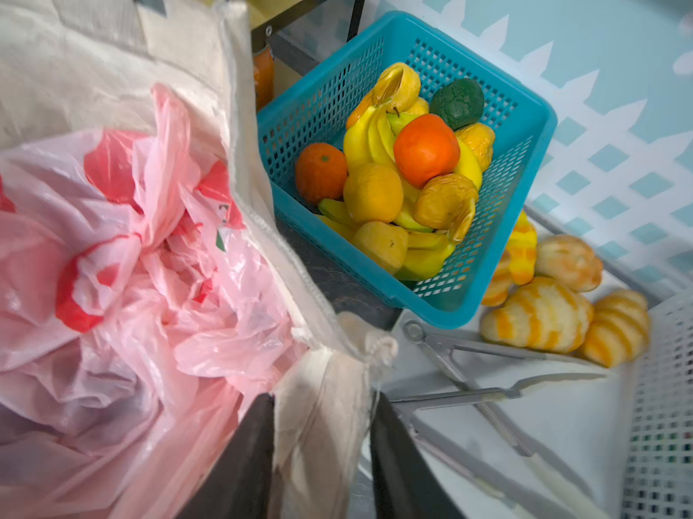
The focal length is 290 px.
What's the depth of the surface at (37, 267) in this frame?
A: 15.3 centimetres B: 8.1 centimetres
A
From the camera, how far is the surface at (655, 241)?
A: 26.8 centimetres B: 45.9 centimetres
B
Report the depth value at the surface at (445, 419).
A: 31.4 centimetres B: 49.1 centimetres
A
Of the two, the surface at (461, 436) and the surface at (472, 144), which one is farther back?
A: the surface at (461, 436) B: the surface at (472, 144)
B
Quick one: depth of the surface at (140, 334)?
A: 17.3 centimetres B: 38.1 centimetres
A
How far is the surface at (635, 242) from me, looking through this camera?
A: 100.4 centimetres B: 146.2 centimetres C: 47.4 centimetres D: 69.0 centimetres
C
